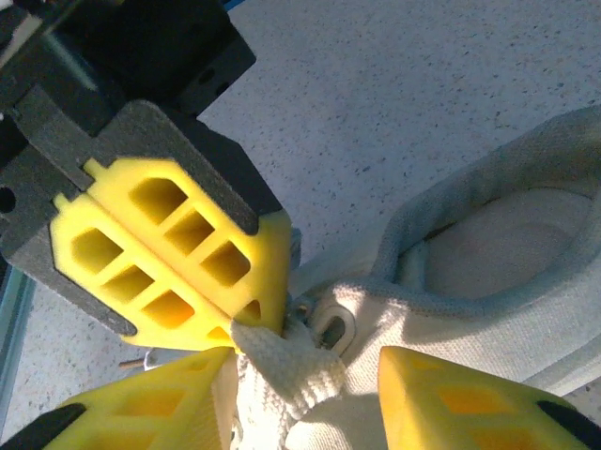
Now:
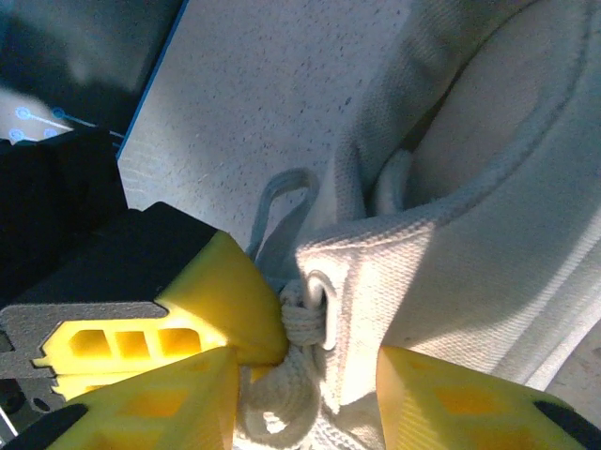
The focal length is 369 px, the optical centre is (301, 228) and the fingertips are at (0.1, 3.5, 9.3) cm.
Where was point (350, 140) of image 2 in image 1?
[405, 217]
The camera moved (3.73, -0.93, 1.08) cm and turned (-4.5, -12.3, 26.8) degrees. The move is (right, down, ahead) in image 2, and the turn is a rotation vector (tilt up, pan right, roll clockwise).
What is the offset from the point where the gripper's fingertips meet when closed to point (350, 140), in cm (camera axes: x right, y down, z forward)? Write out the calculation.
In image 1: (405, 217)
Lens distortion: small
With the camera's turn undone = (405, 217) rotated by (4.5, 12.3, -26.8) degrees = (471, 117)
Disparity in x = 471 - 350 = 121 px
Pixels from centre = 471 - 301 = 170 px
Depth = (focal length · move right - pixels from centre · move ahead) / disparity = (369 · 3.73 - 170 · 1.08) / 121 = (1376.37 - 183.6) / 121 = 1192.77 / 121 = 9.9 cm
Right of the camera = (x - centre x) · depth / focal length = (350 - 301) · 9.9 / 369 = 1.3 cm
Down from the camera = (y - centre y) · depth / focal length = (140 - 228) · 9.9 / 369 = -2.4 cm
Offset = (right, down, depth) - fingertips = (1.3, -2.4, 9.9) - (0.1, 3.5, 9.3) = (1.2, -5.9, 0.6) cm
Would the fingertips close on that exact spot? no
